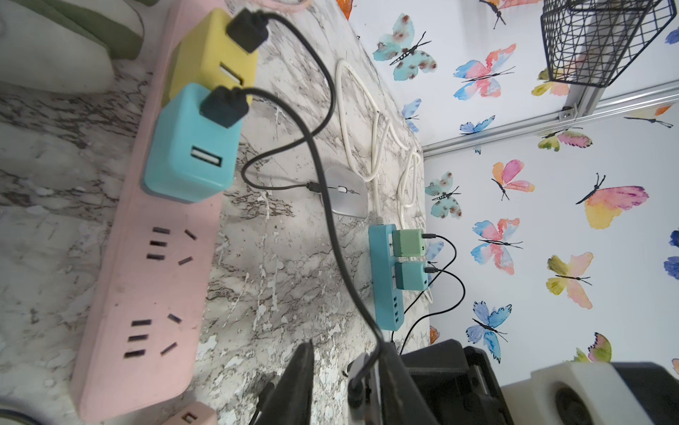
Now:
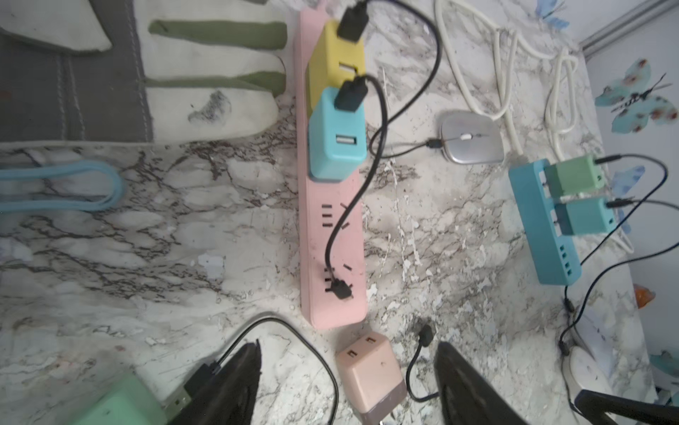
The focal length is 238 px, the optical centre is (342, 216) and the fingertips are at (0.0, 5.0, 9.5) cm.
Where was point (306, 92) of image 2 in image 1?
[167, 74]
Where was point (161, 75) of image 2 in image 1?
out of view
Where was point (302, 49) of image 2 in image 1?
[177, 22]
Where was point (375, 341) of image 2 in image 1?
[196, 418]
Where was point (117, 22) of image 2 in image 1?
out of view
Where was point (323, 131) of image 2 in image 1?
[173, 135]
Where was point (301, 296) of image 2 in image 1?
[77, 361]
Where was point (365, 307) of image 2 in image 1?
[191, 372]
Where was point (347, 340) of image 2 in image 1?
[151, 421]
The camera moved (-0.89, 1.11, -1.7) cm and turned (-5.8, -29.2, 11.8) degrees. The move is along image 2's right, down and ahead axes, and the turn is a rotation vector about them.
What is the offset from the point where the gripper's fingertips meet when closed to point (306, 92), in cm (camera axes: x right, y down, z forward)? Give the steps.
In image 1: (167, 74)
Lens distortion: small, but non-square pixels can throw off triangulation
Estimated depth ≈ 17.5 cm
Right of the camera ≈ -2.7 cm
Down from the camera ≈ -8.5 cm
From the fingertips = (right, down, depth) − fingertips = (-2.7, -8.5, 17.5) − (0.0, 5.0, 9.5) = (-2.7, -13.5, 8.0) cm
Is that point where the fingertips would close? no
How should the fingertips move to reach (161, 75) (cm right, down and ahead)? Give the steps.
In image 1: out of view, so can't triangulate
Estimated depth ≈ 15.5 cm
Right of the camera ≈ -11.8 cm
Down from the camera ≈ -8.6 cm
From the fingertips = (right, down, depth) − fingertips = (-11.8, -8.6, 15.5) − (0.0, 5.0, 9.5) = (-11.8, -13.6, 6.0) cm
Is that point where the fingertips would close? no
